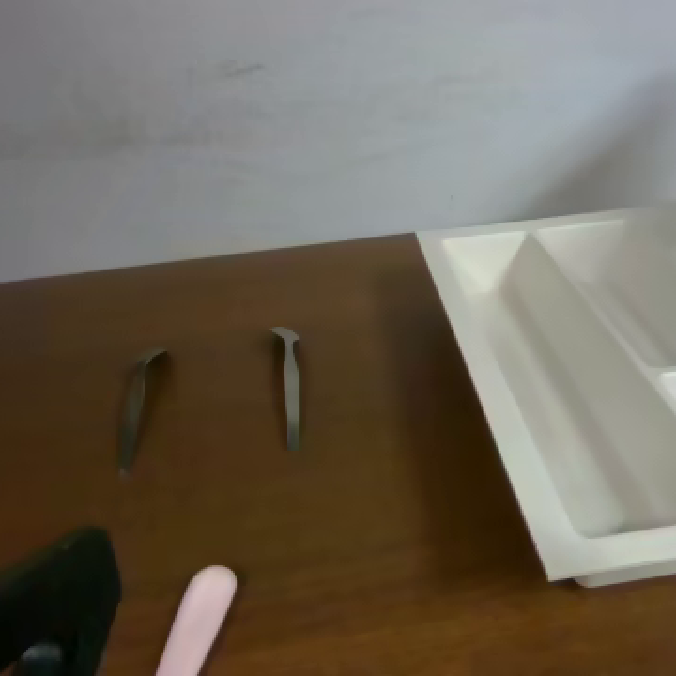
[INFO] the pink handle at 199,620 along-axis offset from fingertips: 0.114 meters
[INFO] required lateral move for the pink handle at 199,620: left
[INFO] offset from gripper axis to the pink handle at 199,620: left 0.092 meters; down 0.156 meters
